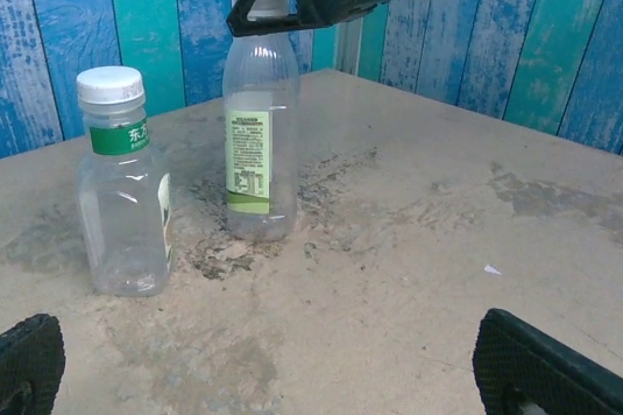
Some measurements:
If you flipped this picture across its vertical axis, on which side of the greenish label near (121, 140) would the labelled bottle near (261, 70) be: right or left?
left

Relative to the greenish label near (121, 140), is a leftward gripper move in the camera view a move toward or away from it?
toward

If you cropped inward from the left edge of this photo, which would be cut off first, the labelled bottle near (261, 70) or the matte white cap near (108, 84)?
the matte white cap

